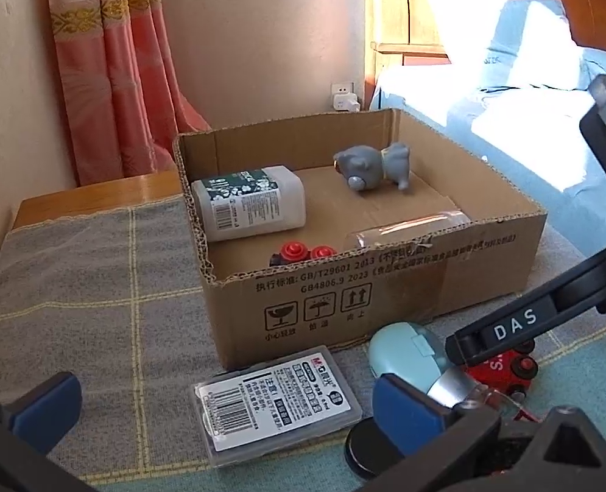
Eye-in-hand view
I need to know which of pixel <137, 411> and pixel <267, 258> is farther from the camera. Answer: Pixel <267, 258>
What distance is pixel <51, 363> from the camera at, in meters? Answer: 0.266 m
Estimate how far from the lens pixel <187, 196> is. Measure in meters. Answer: 0.326 m
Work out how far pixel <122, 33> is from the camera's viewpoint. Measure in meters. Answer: 0.766 m
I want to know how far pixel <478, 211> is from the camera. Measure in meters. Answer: 0.392 m
